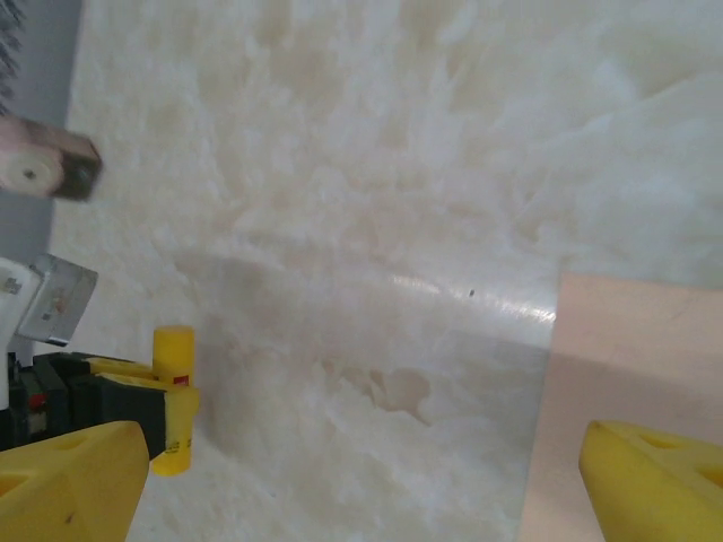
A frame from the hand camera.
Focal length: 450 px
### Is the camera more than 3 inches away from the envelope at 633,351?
Yes

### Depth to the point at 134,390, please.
24.2 centimetres

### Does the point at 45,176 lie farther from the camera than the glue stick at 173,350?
Yes

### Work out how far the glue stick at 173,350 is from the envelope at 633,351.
25.3 centimetres

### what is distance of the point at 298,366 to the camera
29.4 centimetres

